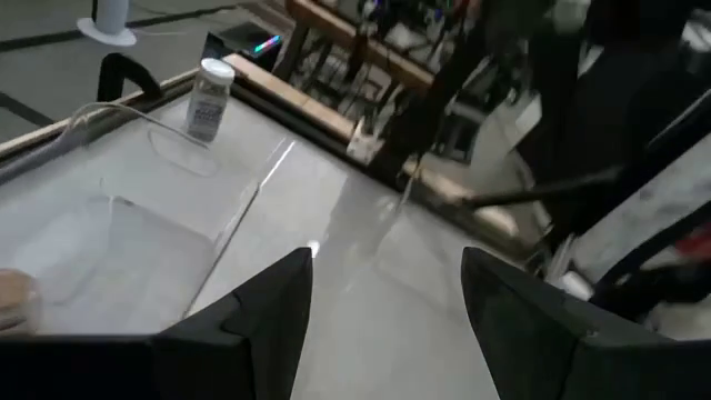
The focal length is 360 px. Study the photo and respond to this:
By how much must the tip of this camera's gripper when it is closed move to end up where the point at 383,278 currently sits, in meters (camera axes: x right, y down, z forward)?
(0.027, 0.087, 0.400)

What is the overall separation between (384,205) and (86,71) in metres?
2.11

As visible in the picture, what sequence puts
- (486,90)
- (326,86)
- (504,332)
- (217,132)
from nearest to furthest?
(504,332) → (217,132) → (486,90) → (326,86)

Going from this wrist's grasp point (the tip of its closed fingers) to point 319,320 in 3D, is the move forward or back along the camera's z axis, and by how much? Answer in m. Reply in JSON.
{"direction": "forward", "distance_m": 0.299}

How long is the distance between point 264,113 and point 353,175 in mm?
202

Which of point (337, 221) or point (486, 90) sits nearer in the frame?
point (337, 221)

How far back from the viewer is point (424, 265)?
578 mm

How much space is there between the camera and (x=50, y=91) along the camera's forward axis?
1.70m

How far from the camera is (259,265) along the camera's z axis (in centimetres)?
42.4

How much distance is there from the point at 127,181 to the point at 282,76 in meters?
1.50

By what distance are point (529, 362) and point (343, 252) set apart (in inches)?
17.39

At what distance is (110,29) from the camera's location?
7.346 feet

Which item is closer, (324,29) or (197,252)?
(197,252)

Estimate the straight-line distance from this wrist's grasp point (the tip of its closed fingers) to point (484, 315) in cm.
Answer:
3.1

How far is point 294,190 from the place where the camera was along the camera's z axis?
1.823ft

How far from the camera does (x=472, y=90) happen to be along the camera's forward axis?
1.84 meters

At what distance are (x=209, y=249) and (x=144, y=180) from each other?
122 mm

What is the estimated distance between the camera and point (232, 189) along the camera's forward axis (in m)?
0.49

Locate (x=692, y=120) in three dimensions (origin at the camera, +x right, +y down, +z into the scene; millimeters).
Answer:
(511, -126, 543)

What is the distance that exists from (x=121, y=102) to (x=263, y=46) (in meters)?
1.53

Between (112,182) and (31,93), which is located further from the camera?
(31,93)

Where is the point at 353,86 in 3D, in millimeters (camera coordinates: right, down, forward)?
(-31, -926, 2845)

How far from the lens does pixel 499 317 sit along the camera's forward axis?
0.272 ft

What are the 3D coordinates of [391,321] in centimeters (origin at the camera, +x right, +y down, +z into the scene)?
(4.3, 15.1, 45.9)

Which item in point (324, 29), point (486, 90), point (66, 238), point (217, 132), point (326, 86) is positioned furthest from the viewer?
point (326, 86)

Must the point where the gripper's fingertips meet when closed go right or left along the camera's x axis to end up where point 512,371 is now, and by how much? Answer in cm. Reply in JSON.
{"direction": "right", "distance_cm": 2.4}

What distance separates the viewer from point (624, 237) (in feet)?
2.08
